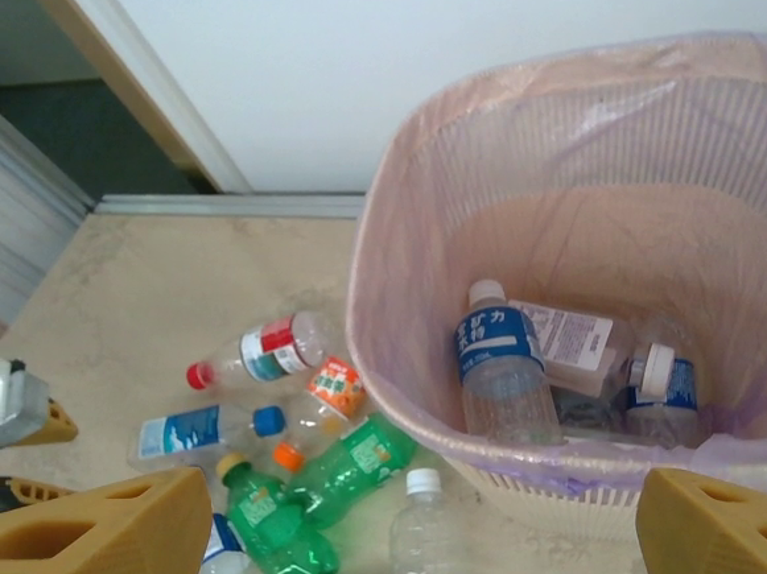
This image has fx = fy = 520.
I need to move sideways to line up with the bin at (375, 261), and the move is 27 millimeters left.
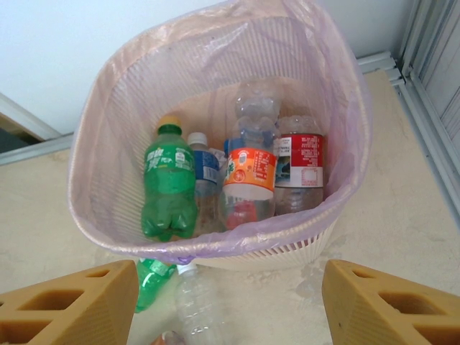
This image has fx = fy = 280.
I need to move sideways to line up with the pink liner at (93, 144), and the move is 137 millimeters left.
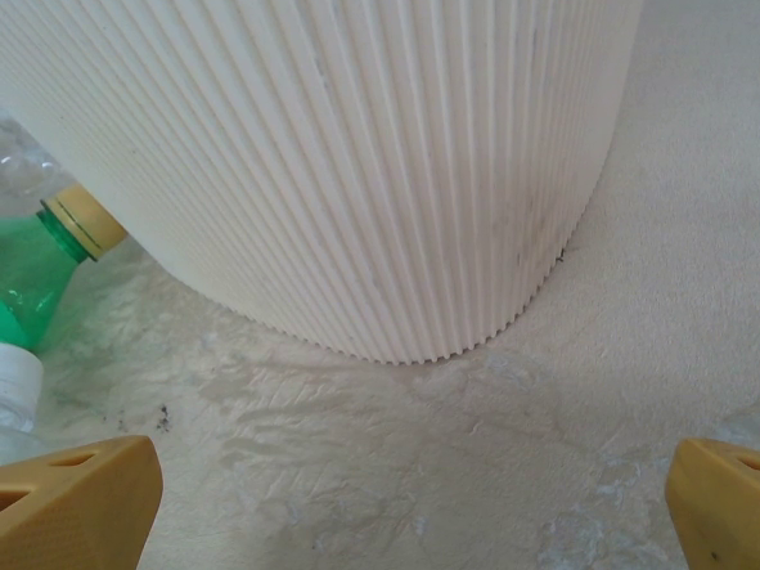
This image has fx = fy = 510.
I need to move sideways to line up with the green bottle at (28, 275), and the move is 153 millimeters left.
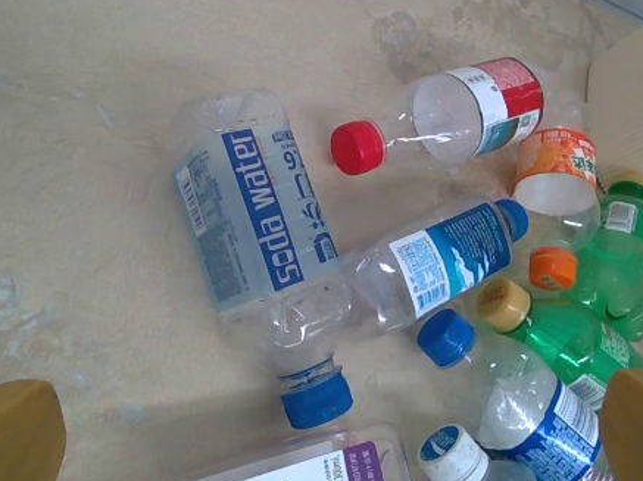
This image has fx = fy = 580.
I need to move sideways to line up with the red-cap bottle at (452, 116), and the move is 80 millimeters right.
